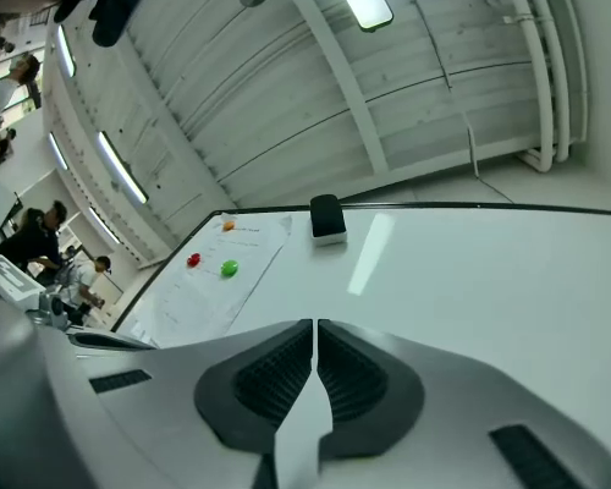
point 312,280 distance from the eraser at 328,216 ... 10.2 cm.
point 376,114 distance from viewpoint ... 106.8 cm.
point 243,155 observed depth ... 159.0 cm.
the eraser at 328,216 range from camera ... 28.3 cm.
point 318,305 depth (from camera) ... 21.4 cm.
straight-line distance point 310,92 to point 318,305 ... 145.3 cm.
